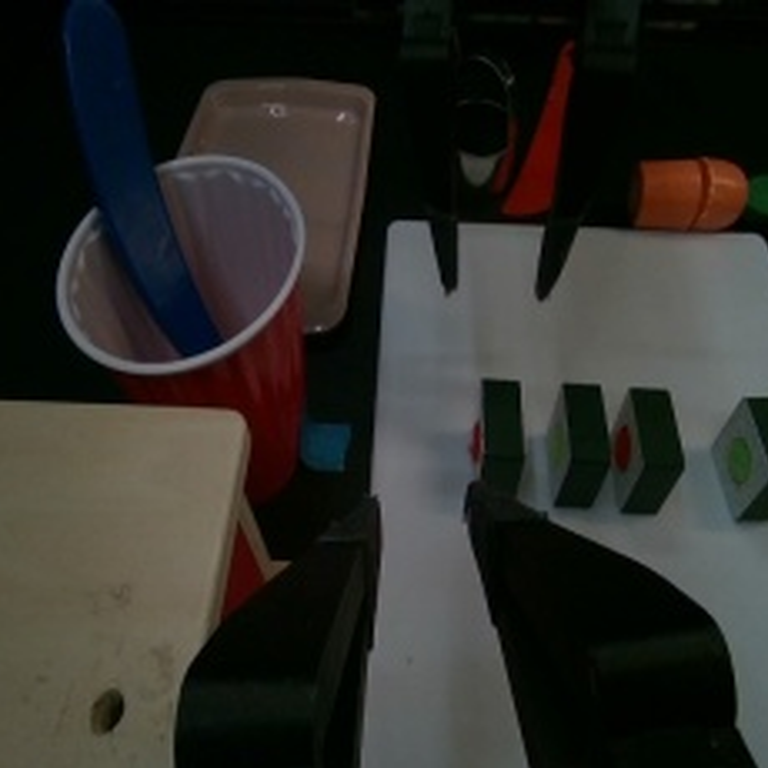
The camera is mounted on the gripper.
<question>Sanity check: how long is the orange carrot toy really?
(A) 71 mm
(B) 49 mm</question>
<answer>(A) 71 mm</answer>
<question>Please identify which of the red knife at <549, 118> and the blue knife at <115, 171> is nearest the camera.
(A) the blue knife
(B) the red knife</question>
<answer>(A) the blue knife</answer>
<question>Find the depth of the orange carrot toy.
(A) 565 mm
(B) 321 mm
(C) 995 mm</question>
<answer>(B) 321 mm</answer>
